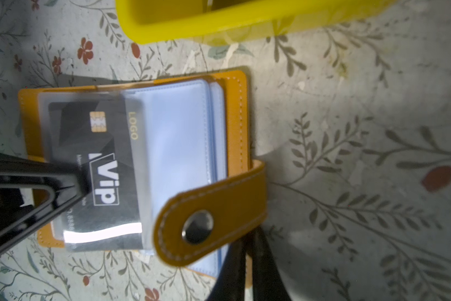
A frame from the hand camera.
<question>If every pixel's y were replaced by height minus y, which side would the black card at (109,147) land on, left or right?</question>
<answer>left</answer>
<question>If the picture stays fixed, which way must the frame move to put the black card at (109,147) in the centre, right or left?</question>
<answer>left</answer>
